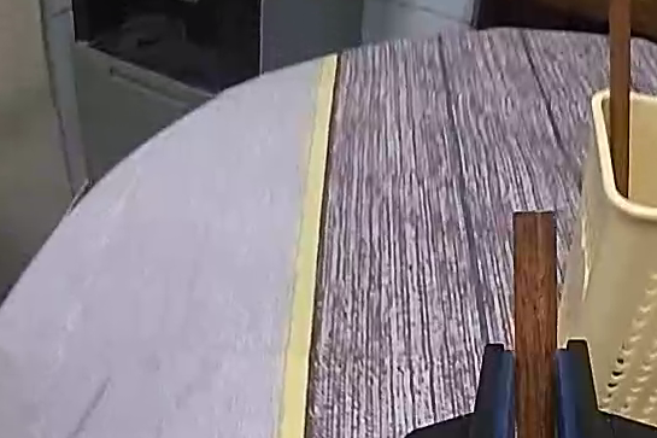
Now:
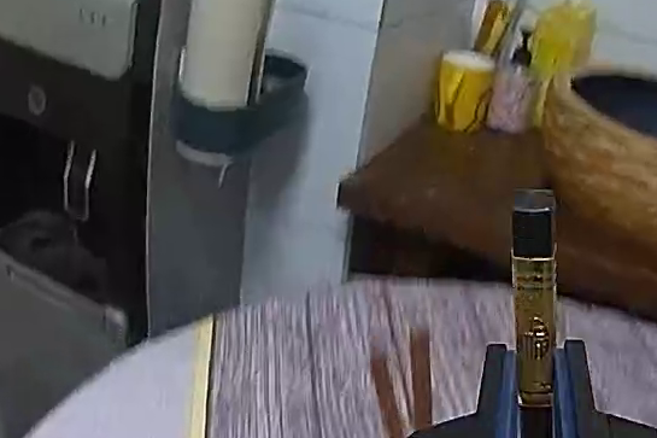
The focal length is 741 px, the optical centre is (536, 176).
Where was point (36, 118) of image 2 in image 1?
out of view
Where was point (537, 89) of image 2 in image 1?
out of view
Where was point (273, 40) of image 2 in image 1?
out of view
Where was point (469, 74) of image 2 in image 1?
out of view
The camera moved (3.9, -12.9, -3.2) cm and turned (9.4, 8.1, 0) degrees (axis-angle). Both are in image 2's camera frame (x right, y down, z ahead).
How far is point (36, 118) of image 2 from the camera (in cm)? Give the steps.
In image 1: out of view, so can't triangulate
Estimated depth: about 71.9 cm
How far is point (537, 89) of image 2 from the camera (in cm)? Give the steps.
In image 1: out of view, so can't triangulate
Estimated depth: about 115.9 cm
